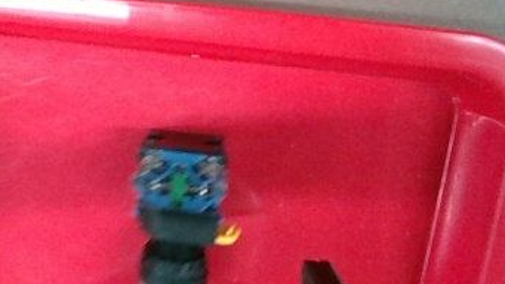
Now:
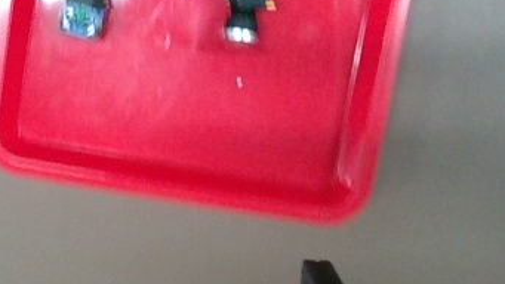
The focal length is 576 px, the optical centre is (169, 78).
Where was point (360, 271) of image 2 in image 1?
out of view
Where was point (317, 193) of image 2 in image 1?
out of view
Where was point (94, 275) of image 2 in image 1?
out of view
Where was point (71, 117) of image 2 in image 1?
out of view
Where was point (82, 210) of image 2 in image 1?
out of view
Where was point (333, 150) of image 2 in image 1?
out of view
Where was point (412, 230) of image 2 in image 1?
out of view
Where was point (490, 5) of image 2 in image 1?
out of view
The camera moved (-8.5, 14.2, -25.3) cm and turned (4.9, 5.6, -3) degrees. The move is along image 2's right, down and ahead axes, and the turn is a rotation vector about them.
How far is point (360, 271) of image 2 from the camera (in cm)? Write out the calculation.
In image 1: out of view, so can't triangulate
Depth: about 52.2 cm
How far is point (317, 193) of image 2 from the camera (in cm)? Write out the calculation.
In image 1: out of view, so can't triangulate
Depth: about 50.6 cm
